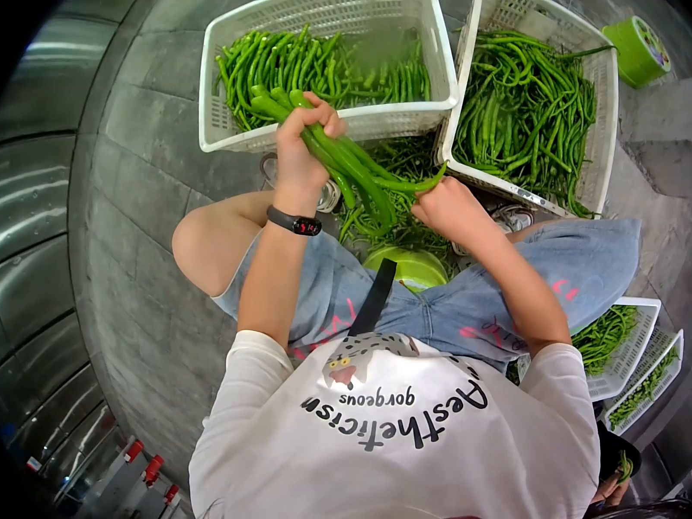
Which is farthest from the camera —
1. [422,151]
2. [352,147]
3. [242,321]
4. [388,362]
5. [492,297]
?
[422,151]

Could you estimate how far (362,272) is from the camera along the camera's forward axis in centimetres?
46.9

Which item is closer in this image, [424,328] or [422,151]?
[424,328]

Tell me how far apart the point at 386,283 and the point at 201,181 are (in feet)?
2.580

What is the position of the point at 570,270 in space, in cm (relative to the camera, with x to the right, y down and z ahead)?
(33.5, 1.4, 29.3)

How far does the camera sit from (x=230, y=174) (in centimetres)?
80.5

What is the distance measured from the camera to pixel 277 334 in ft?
1.092

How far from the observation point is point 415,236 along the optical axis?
69.0 centimetres

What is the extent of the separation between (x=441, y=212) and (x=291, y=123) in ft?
0.660

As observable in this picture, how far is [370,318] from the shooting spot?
0.412 meters

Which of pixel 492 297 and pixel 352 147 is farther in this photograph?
pixel 492 297

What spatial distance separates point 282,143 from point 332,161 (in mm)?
60

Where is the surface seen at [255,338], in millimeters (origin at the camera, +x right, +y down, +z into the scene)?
(-112, 96, 302)

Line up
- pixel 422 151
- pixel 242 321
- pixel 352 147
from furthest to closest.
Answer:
pixel 422 151, pixel 242 321, pixel 352 147

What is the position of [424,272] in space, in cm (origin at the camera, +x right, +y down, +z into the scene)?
(17.7, 3.0, 58.1)

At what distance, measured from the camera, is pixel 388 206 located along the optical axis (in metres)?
0.329

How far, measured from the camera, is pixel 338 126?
0.274 m

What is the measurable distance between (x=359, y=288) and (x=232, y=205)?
251mm

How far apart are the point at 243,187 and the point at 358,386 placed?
73.7 centimetres

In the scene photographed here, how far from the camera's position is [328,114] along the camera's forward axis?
0.840ft

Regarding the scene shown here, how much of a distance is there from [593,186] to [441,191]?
1.440ft

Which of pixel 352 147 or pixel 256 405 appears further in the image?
pixel 352 147

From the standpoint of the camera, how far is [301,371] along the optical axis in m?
0.305
